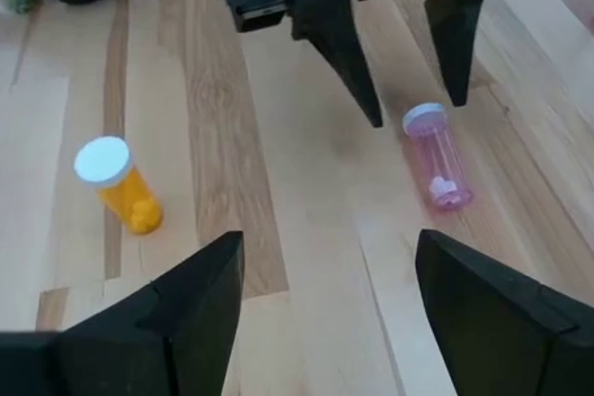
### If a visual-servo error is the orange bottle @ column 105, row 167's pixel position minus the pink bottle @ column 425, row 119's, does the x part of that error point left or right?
left

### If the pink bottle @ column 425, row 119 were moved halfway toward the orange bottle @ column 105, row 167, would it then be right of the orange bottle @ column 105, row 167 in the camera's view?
yes

